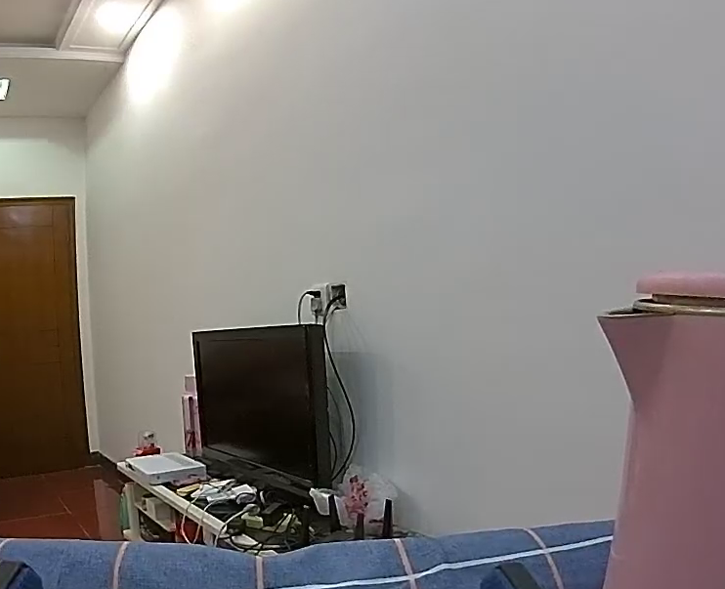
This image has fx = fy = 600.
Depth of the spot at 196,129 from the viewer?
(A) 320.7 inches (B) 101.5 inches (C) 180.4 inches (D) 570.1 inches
(B)

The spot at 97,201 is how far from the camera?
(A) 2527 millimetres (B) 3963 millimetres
(B)

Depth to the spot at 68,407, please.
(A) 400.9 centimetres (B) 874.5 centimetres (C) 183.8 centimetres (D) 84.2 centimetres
(A)

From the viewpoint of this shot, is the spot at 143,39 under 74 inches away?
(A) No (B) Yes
(A)

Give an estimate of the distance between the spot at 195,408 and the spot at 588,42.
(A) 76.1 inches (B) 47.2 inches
(A)

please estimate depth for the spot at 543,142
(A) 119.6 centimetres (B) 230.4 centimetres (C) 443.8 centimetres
(A)

